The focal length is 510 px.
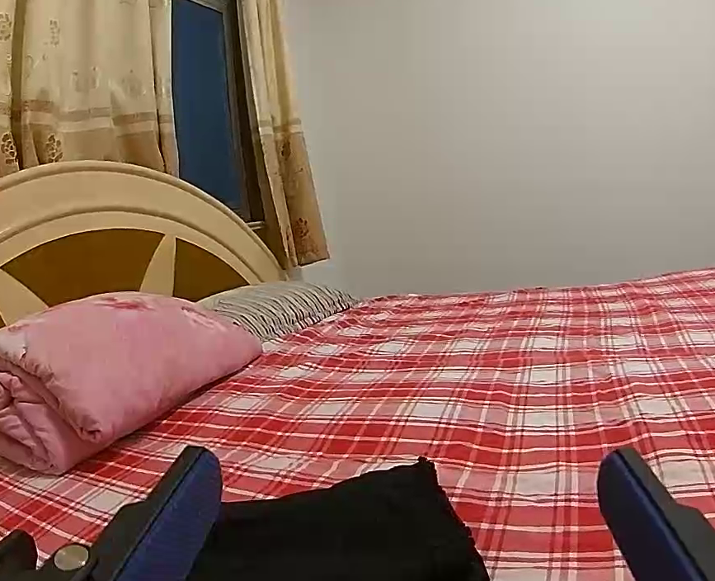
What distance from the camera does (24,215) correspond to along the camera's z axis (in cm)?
100.3

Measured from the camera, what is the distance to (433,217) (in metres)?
2.386

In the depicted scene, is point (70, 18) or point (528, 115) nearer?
point (70, 18)

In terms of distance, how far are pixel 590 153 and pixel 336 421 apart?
6.340 feet

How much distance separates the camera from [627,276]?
2.099m

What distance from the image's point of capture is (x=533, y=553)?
37.6cm

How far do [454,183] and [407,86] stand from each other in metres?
0.548

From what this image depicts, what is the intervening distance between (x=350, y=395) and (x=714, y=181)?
2.089 metres

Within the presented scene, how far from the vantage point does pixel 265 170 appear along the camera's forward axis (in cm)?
196.4

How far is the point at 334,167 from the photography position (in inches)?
99.38

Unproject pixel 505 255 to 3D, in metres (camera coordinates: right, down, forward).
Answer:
(0.687, -0.166, 2.291)

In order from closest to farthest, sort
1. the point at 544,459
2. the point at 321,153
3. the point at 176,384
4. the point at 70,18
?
the point at 544,459, the point at 176,384, the point at 70,18, the point at 321,153

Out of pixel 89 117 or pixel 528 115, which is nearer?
pixel 89 117

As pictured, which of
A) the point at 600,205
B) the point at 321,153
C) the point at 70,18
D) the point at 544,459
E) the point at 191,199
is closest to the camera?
the point at 544,459

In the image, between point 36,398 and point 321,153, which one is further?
point 321,153

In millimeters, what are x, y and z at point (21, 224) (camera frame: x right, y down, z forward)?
(-791, -158, 993)

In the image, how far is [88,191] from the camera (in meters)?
1.186

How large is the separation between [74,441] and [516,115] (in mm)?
2192

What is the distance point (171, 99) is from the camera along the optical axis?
5.012 feet

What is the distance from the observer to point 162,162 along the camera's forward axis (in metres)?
1.514

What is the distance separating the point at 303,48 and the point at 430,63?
2.153ft

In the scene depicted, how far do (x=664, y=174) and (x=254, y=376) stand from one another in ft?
6.613

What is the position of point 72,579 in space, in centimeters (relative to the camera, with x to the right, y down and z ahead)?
(-5.1, 4.9, 6.8)
